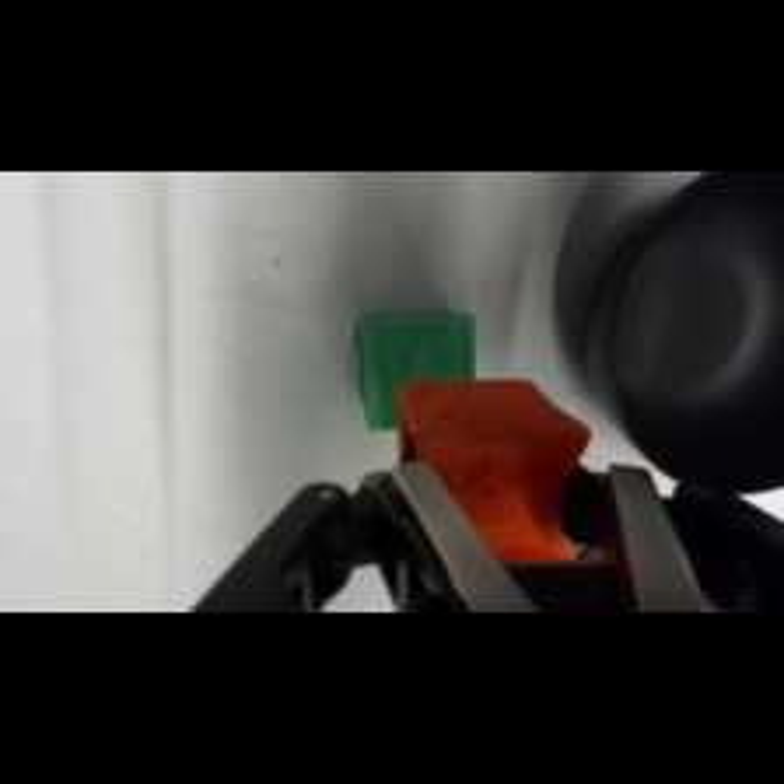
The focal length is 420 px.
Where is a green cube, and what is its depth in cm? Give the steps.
Pixel: (414, 358)
Opposite edges: (358, 369), (474, 369)
Size in pixels = 474 - 358 = 116 px
Actual size ~ 5.7 cm
Depth = focal length * actual size / size in pixels = 420 * 5.7 / 116 = 20.6 cm
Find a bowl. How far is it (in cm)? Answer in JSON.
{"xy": [673, 323], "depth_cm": 27.0}
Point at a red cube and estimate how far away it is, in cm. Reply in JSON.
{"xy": [488, 460], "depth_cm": 12.6}
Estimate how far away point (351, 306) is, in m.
0.249
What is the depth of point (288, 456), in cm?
26.4
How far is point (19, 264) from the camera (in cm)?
22.6
